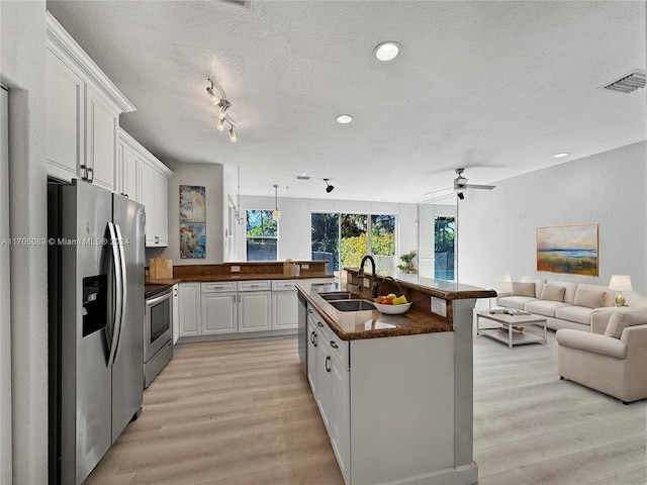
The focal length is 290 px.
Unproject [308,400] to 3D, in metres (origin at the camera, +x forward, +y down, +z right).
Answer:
(2.60, 1.42, -0.13)

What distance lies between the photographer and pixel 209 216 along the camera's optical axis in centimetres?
468

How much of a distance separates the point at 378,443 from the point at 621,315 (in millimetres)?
2627

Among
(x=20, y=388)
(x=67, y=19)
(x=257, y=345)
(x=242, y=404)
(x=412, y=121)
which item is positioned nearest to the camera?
(x=20, y=388)

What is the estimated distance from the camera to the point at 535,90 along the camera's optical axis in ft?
8.08

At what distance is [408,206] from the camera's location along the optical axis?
898 cm

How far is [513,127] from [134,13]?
358cm

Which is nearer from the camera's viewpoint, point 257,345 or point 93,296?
point 93,296

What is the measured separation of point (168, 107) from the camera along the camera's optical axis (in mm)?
2758

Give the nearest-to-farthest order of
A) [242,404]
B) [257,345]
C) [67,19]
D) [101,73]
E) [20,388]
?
[20,388] → [67,19] → [101,73] → [242,404] → [257,345]

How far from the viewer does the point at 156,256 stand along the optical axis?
4516mm

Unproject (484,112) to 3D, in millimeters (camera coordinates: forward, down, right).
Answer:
(2867, -1285, 1595)

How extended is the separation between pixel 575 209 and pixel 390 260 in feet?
15.6

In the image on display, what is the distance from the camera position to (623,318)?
8.55 feet

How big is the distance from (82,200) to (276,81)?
1591 millimetres

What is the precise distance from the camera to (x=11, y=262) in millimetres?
1352

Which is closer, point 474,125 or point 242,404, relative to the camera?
point 242,404

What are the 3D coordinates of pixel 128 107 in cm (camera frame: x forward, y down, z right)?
(248, -116, -167)

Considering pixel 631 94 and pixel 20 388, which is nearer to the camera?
pixel 20 388

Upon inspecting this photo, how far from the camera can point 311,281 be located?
4.78 metres

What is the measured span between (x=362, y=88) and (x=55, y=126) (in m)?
2.11

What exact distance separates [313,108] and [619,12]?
2.10 m

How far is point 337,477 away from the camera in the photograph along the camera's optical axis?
172 centimetres
